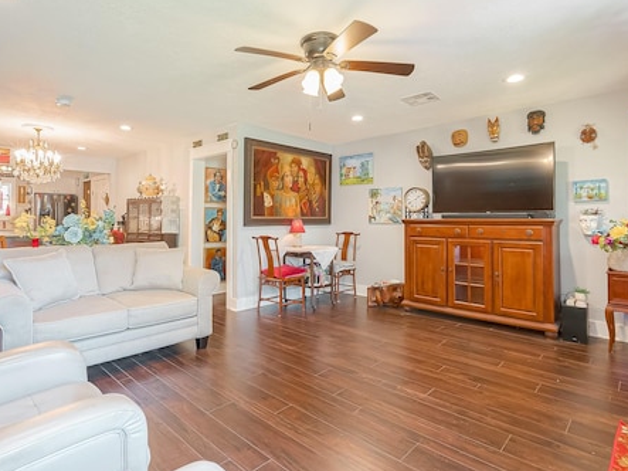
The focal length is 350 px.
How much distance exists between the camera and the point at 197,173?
18.0ft

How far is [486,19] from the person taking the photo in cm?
232

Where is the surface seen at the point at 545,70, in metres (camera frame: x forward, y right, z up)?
(3.17, 1.97, 1.44)

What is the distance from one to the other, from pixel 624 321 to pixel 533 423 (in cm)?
237

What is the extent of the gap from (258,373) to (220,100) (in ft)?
9.16

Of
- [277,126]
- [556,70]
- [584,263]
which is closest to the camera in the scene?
[556,70]

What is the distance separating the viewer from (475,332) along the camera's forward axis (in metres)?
4.02

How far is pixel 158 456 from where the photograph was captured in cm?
182

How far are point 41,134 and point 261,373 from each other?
5165 millimetres

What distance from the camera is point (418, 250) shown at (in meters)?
4.69

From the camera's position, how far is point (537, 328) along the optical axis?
3902 mm

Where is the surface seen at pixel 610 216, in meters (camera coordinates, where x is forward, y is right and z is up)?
(3.93, 3.00, 0.22)

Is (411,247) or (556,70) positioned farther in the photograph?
(411,247)

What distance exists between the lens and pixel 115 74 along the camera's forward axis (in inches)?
118

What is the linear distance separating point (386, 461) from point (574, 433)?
1.15 metres

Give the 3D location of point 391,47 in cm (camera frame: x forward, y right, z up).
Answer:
(265, 57, 143)

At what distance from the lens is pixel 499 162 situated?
4.26 m

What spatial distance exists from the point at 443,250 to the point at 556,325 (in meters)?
1.29

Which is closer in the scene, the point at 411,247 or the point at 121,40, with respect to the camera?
the point at 121,40

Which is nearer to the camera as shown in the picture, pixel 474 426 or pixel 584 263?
pixel 474 426

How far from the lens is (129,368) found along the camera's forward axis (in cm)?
283

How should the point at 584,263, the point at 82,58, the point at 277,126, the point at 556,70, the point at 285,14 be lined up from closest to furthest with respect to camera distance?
the point at 285,14
the point at 82,58
the point at 556,70
the point at 584,263
the point at 277,126

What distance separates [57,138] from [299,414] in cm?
581
